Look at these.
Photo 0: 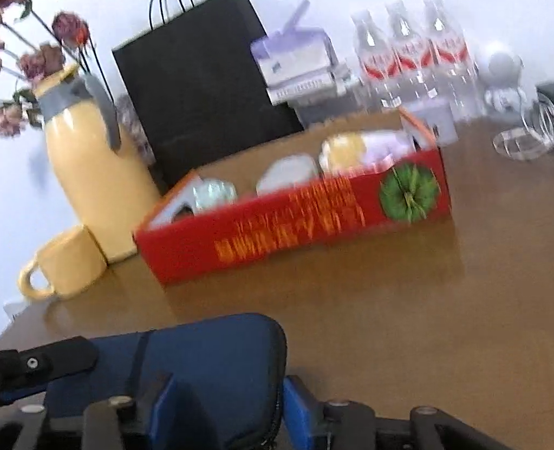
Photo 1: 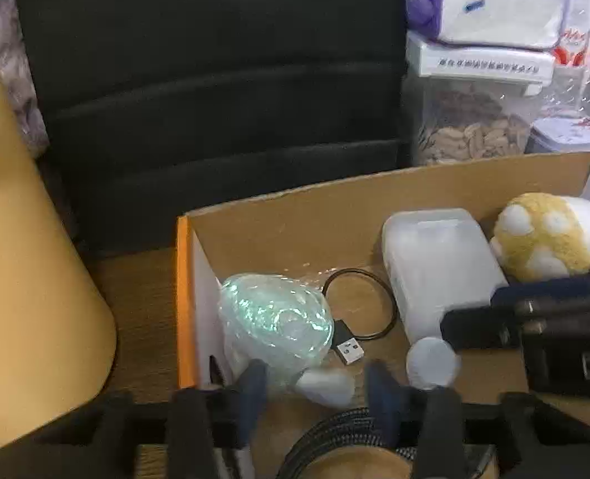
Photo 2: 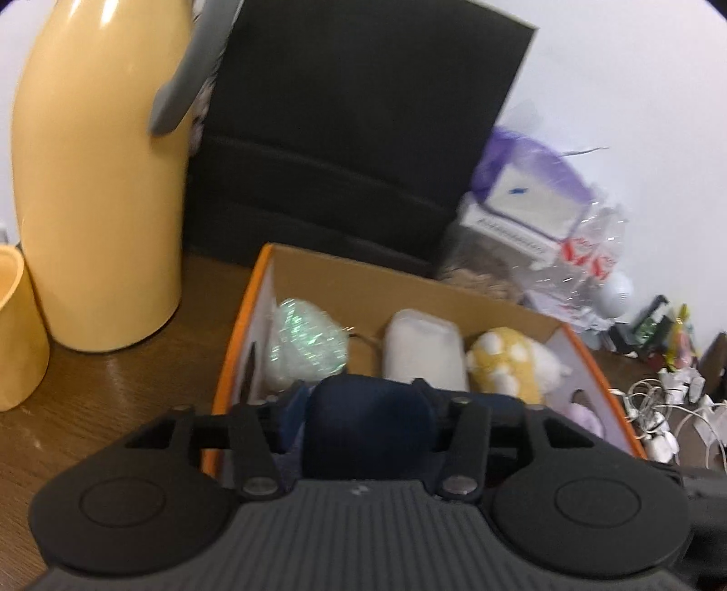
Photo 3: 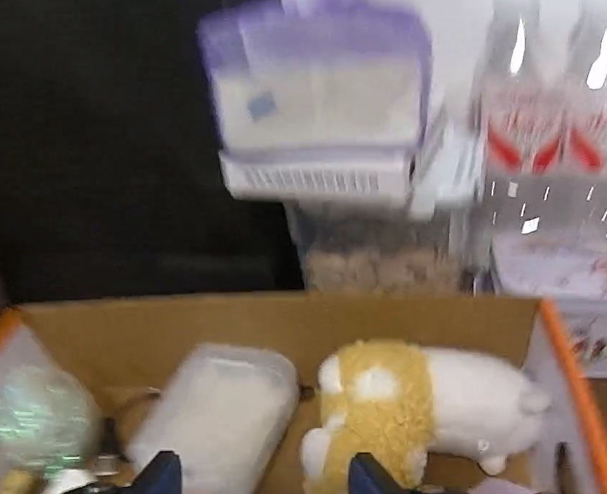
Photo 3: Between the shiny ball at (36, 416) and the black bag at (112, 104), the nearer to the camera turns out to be the shiny ball.
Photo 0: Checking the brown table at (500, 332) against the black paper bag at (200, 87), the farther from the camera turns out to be the black paper bag.
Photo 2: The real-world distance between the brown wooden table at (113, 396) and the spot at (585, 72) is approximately 22.7 inches.
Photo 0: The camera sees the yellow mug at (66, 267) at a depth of 20.3 inches.
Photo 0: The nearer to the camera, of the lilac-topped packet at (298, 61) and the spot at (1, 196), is the lilac-topped packet at (298, 61).
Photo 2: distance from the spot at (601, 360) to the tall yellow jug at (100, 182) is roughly 25.1 inches
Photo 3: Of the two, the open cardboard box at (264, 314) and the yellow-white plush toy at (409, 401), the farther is the open cardboard box.
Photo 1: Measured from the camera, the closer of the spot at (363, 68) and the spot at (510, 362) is the spot at (510, 362).
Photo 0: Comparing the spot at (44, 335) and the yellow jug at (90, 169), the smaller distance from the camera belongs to the spot at (44, 335).
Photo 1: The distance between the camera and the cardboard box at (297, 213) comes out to 9.5 inches.
